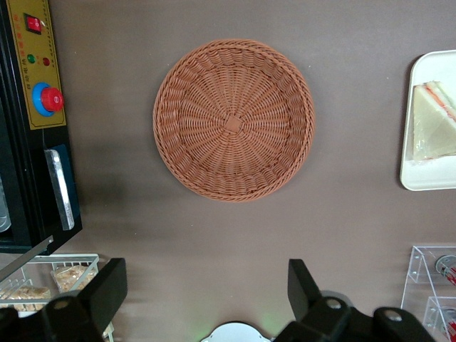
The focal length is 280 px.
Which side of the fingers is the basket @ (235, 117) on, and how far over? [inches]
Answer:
right 1.0
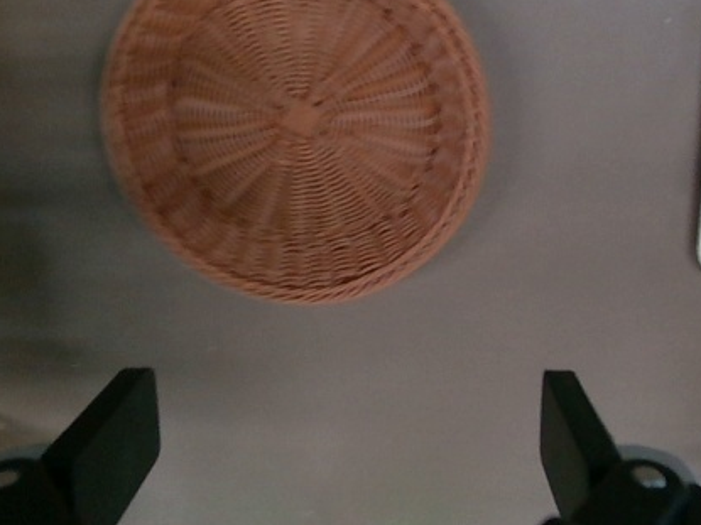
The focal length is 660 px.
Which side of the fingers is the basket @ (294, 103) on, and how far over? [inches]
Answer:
left 2.9
